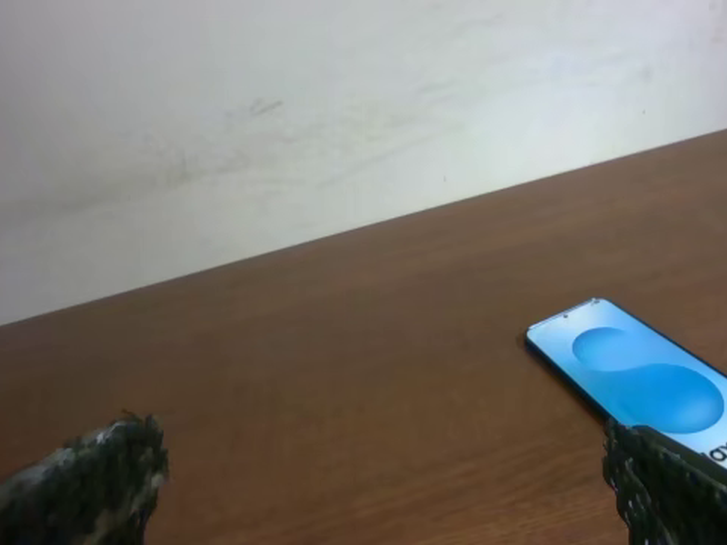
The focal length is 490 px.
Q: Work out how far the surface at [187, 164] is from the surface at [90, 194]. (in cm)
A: Approximately 11.9 cm.
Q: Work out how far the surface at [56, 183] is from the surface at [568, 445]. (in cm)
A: Approximately 59.3 cm.
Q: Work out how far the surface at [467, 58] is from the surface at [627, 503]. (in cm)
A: Approximately 54.6 cm.
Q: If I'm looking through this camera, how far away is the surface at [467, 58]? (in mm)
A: Approximately 551 mm.
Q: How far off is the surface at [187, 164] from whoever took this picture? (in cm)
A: Approximately 58.2 cm.
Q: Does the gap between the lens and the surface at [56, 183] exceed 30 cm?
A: Yep.
